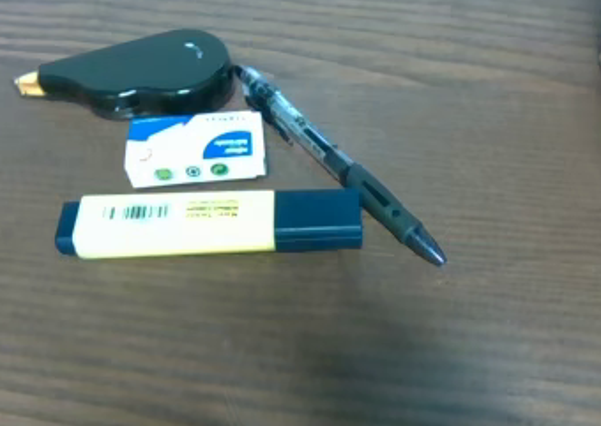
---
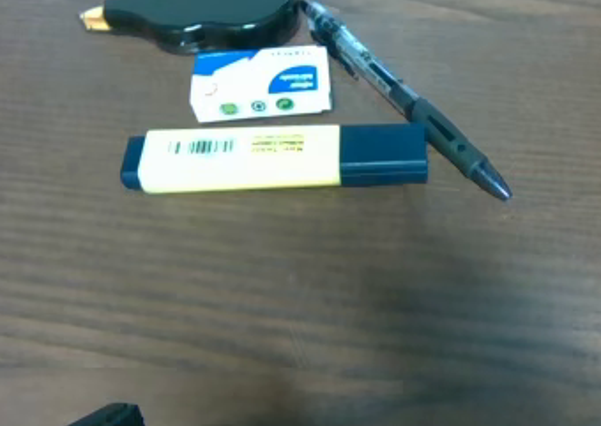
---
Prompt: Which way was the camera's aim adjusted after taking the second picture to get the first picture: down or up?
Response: up

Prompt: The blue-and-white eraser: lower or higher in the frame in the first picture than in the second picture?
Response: lower

